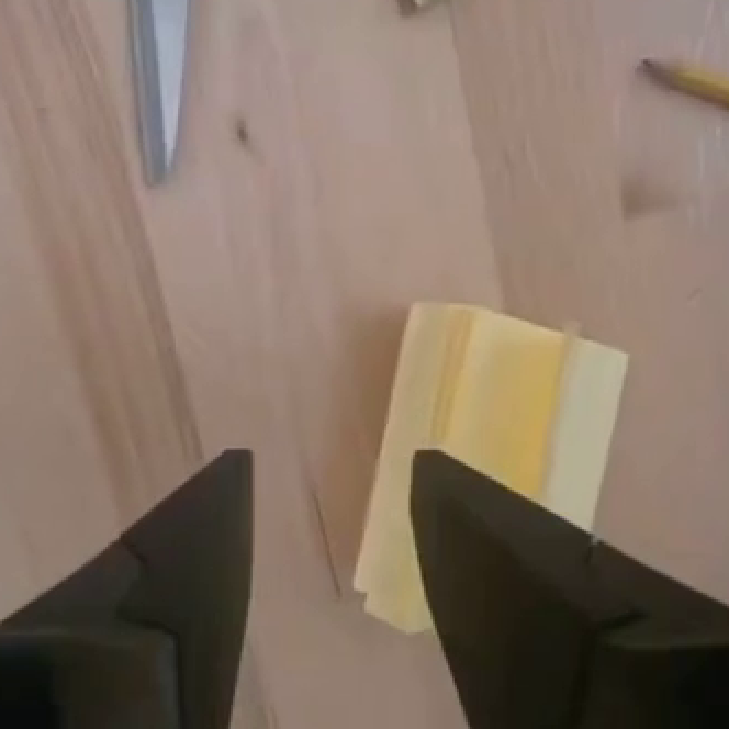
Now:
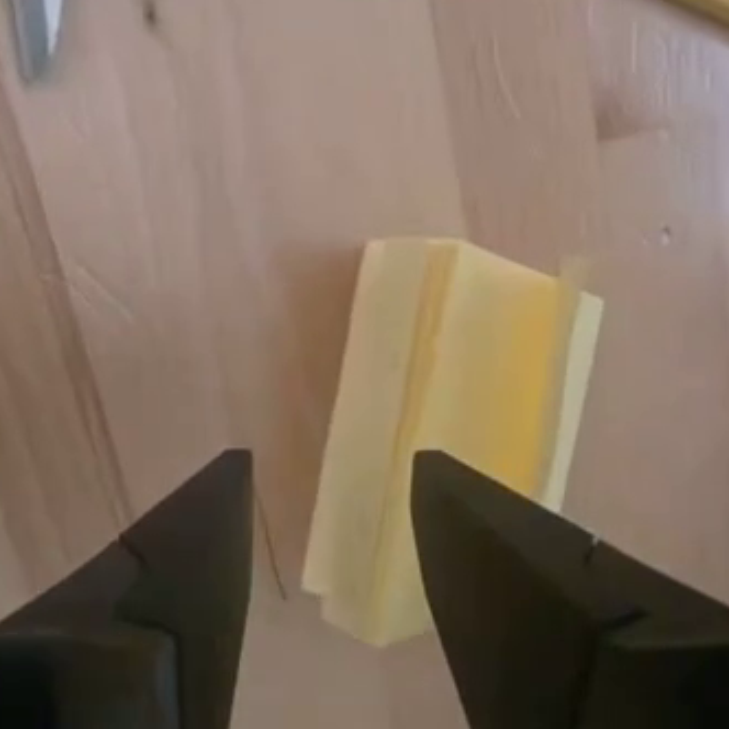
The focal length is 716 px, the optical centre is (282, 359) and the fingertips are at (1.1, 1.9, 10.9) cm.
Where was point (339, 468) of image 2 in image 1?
[384, 488]
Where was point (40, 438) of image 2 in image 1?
[149, 455]
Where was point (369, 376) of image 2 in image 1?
[413, 412]
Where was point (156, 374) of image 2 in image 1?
[240, 407]
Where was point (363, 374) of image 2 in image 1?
[408, 411]
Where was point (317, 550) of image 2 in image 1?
[366, 555]
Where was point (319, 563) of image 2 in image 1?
[367, 566]
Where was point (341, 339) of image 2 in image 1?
[390, 381]
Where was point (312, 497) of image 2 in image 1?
[365, 512]
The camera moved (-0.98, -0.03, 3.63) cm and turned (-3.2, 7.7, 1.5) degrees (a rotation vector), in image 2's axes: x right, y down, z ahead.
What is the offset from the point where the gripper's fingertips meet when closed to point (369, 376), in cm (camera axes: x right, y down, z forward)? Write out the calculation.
Same point in image 1: (413, 412)
Lens distortion: small
Without the rotation = (413, 412) rotated by (3.2, -7.7, -1.5) degrees = (316, 369)
Parallax in x = 316 - 369 = -53 px
Pixels from centre = 316 - 282 = 34 px
Depth = (focal length · move right - pixels from centre · move ahead) / parallax = (716 · (-0.98) - 34 · 3.63) / (-53) = (-701.68 - 123.42) / (-53) = -825.1 / (-53) = 15.6 cm
Right of the camera = (x - centre x) · depth / focal length = (369 - 282) · 15.6 / 716 = 1.9 cm
Down from the camera = (y - centre y) · depth / focal length = (376 - 359) · 15.6 / 716 = 0.4 cm
Offset = (right, down, depth) - fingertips = (1.9, 0.4, 15.6) - (1.1, 1.9, 10.9) = (0.8, -1.5, 4.7) cm
Would the fingertips close on that exact spot? no
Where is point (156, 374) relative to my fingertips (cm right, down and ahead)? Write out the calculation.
Same point in image 1: (240, 407)
Lens distortion: small
Without the rotation = (240, 407) rotated by (3.2, -7.7, -1.5) degrees = (143, 370)
Parallax in x = 143 - 156 = -13 px
Pixels from centre = 143 - 282 = -139 px
Depth = (focal length · move right - pixels from centre · move ahead) / parallax = (716 · (-0.98) - (-139) · 3.63) / (-13) = (-701.68 - (-504.57)) / (-13) = -197.11 / (-13) = 15.2 cm
Right of the camera = (x - centre x) · depth / focal length = (156 - 282) · 15.2 / 716 = -2.7 cm
Down from the camera = (y - centre y) · depth / focal length = (374 - 359) · 15.2 / 716 = 0.3 cm
Offset = (right, down, depth) - fingertips = (-2.7, 0.3, 15.2) - (1.1, 1.9, 10.9) = (-3.8, -1.6, 4.3) cm
Would the fingertips close on that exact spot? no
